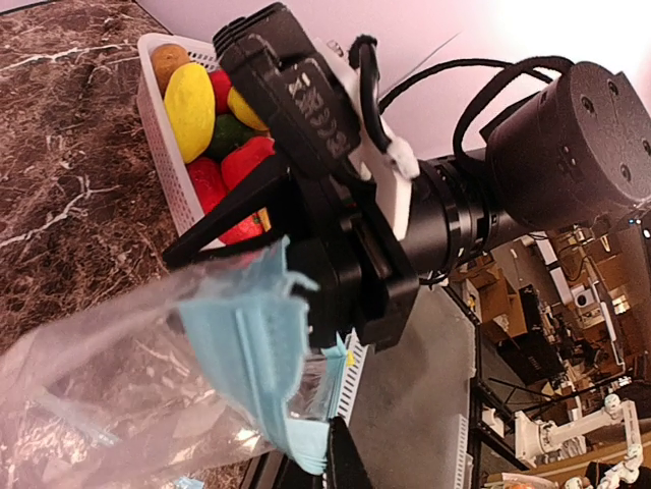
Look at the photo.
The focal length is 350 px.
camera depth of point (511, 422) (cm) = 81.8
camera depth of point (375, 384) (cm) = 53.3
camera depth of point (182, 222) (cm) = 37.8
